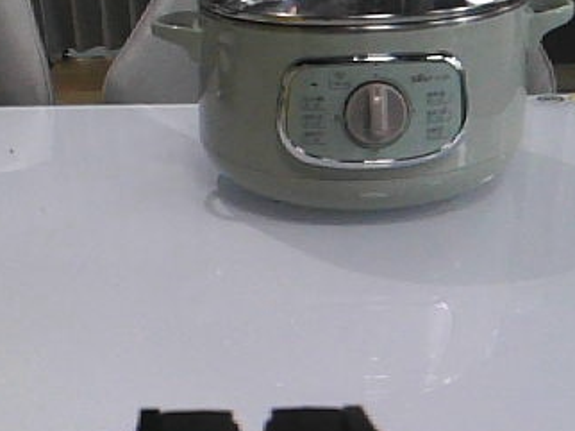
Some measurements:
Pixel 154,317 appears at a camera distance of 502 millimeters.
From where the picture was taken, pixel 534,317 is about 492 millimeters away.
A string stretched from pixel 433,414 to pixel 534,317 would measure 111 millimeters.
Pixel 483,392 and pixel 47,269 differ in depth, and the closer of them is pixel 483,392.
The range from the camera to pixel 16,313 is 509 millimeters.
